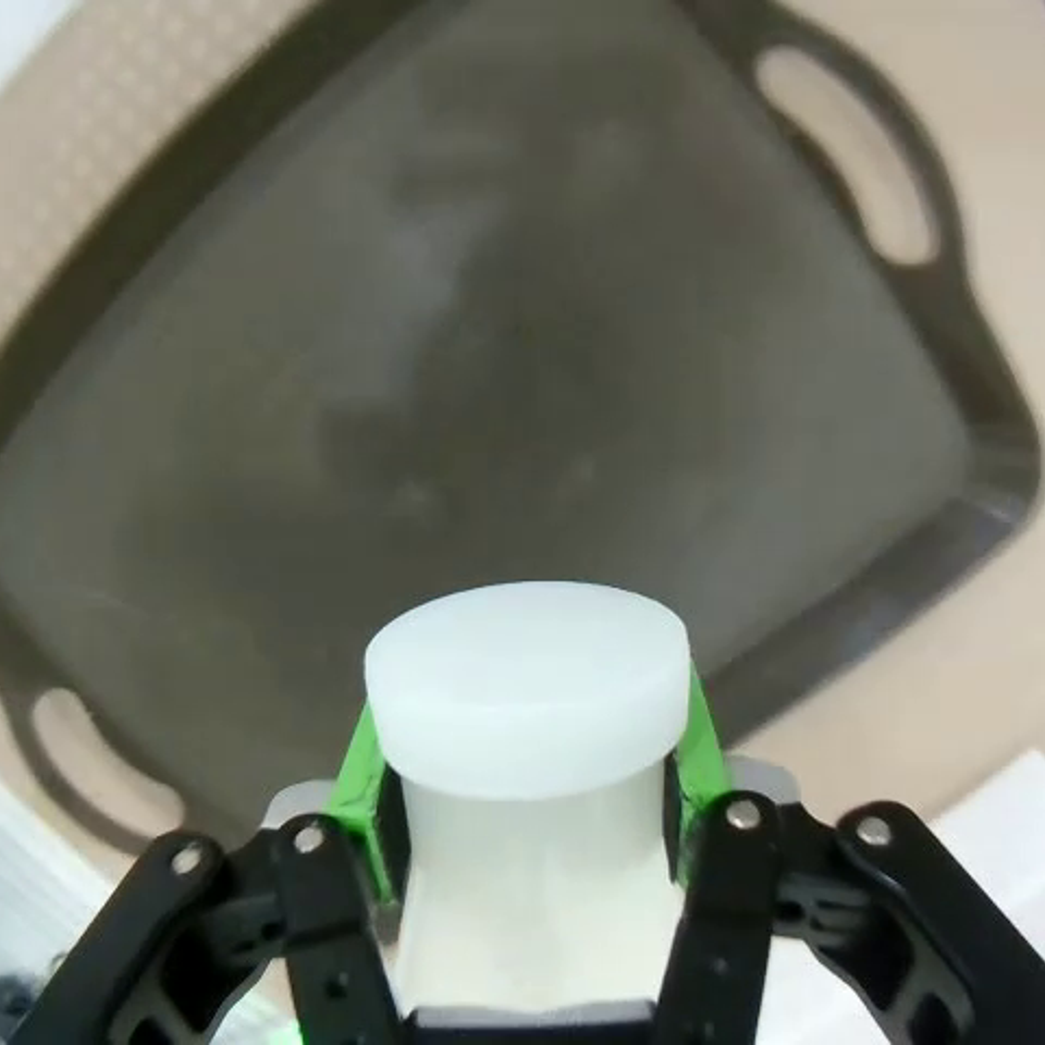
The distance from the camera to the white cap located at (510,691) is 11.0 cm.
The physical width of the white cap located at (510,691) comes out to 4.9 cm.
